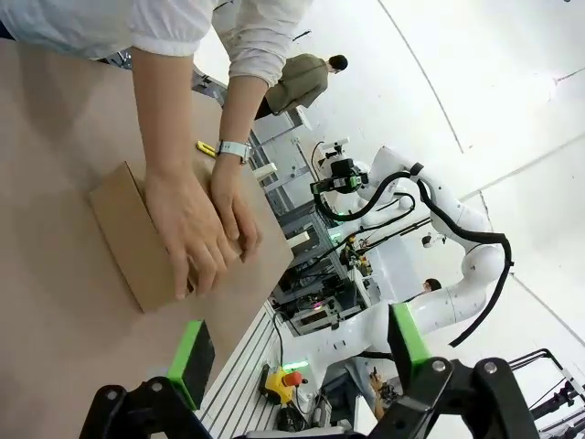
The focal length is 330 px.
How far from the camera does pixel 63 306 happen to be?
11.31 inches

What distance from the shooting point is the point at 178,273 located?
1.230 feet

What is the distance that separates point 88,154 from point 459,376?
19.55 inches

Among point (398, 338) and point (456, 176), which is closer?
point (398, 338)

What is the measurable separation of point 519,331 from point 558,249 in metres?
1.506

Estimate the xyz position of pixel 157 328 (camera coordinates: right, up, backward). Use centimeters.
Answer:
(-18.2, -14.1, -41.0)

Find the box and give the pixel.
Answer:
[123, 238]

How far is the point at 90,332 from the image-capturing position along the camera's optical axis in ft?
1.002

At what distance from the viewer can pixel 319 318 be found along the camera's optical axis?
2.865 metres

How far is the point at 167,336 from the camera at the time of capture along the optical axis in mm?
421

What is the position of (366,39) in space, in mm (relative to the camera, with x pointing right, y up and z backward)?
(979, 2436, -3848)

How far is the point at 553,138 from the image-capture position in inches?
138.14

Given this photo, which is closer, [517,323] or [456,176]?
[517,323]

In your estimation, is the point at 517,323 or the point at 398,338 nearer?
the point at 398,338

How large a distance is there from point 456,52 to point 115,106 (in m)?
4.492

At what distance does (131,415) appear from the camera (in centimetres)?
8.6

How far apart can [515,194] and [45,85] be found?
16.123ft

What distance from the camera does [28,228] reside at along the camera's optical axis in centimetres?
27.8
